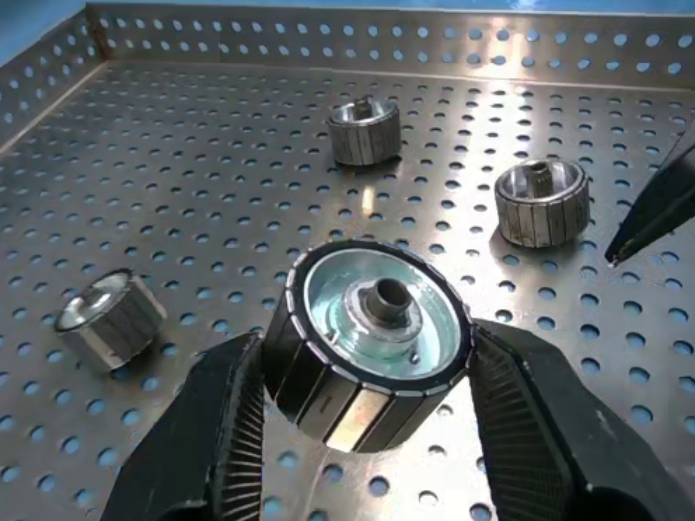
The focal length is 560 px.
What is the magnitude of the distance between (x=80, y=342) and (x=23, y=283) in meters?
0.071

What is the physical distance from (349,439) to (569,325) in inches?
5.27

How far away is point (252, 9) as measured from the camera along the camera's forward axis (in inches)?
13.18

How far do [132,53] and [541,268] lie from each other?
0.312 m

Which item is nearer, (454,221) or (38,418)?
(38,418)

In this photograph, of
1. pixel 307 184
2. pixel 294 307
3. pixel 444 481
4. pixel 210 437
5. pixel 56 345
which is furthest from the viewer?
pixel 307 184

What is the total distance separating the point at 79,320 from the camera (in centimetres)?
19.4

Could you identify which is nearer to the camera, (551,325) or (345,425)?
(345,425)

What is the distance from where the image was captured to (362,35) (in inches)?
13.07

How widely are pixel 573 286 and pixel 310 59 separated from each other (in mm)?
220

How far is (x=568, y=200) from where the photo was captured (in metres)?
0.218

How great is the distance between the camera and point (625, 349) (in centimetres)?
19.9

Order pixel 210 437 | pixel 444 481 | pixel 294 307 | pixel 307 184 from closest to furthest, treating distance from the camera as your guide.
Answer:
pixel 210 437 → pixel 294 307 → pixel 444 481 → pixel 307 184

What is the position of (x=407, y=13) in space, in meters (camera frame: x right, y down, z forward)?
(0.034, -0.142, 0.319)

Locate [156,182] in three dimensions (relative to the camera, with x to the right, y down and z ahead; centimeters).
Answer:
(-10.0, -4.0, 28.1)

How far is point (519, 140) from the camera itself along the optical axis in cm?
28.8

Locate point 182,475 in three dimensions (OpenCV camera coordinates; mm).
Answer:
(-20, 26, 64)

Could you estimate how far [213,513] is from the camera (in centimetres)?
6.1

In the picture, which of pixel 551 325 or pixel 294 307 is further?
pixel 551 325

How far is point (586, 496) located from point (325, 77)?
31.8cm

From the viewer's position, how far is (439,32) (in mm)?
320

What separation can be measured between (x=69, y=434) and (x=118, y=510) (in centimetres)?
15.0

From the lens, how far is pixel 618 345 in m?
0.200
